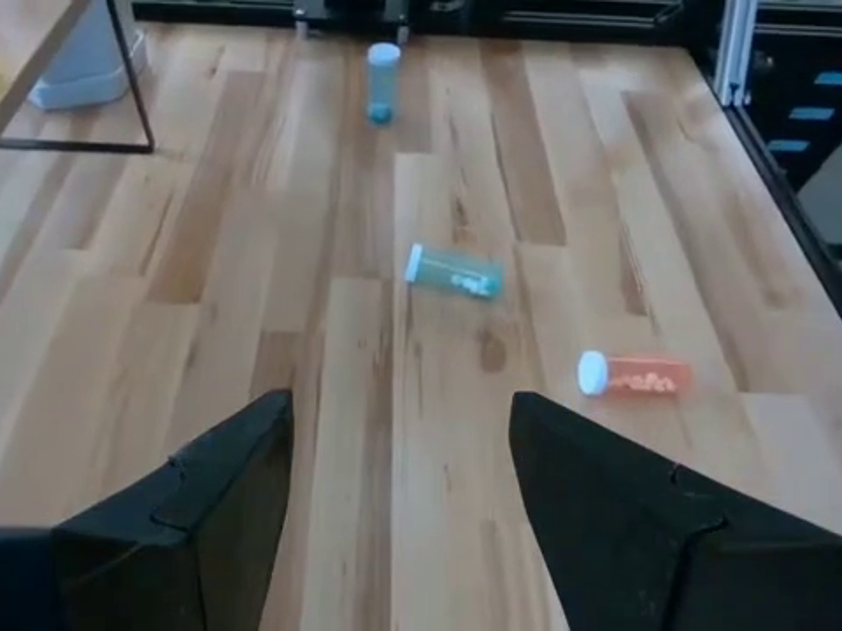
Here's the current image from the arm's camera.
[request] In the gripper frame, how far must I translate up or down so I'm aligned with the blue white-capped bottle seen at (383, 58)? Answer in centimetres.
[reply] It's 9.9 cm up in the gripper's frame.
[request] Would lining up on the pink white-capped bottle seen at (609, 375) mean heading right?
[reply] Yes.
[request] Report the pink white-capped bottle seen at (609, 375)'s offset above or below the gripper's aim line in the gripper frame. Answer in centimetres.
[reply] You'd move 9.4 cm down.
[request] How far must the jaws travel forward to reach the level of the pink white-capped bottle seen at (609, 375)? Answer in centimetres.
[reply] About 21.5 cm, forward only.
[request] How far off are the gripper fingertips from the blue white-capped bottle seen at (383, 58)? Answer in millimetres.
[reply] Approximately 430 mm.
